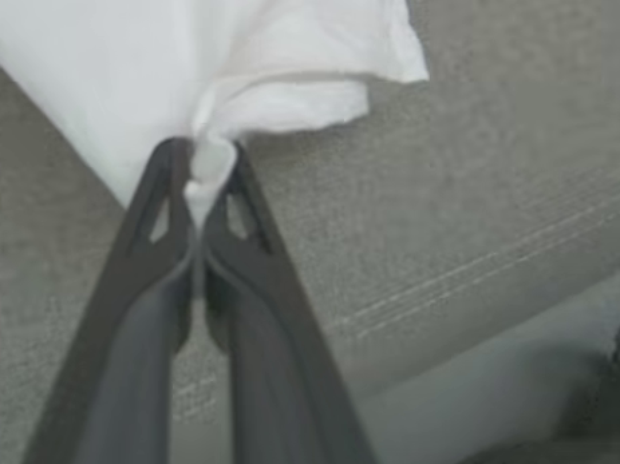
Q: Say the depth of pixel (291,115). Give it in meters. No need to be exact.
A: approx. 0.14 meters
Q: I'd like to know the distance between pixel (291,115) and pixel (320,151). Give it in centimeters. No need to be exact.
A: approx. 7 centimeters
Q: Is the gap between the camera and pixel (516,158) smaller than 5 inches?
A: no
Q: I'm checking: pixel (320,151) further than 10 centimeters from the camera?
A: yes
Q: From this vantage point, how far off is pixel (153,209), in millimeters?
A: approx. 90 millimeters
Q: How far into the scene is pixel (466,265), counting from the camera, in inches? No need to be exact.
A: approx. 9 inches
